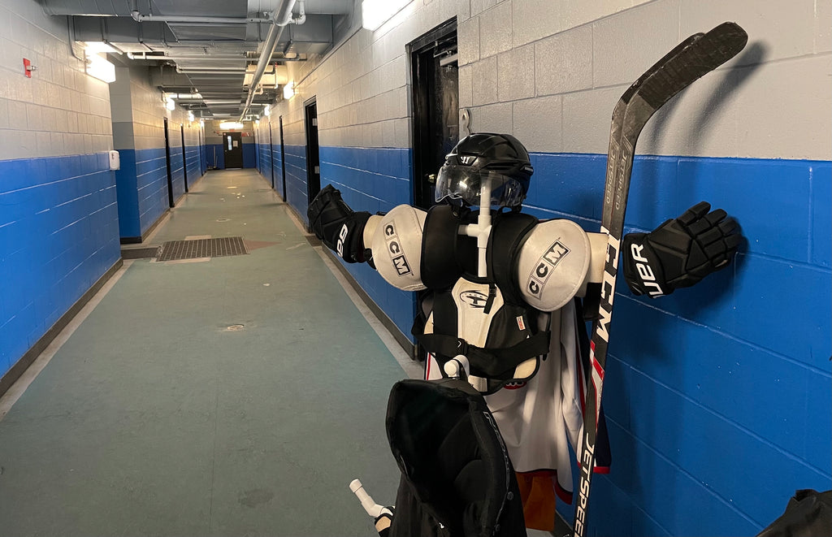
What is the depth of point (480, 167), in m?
1.738
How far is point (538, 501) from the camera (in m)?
1.982
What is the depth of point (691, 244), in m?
1.387
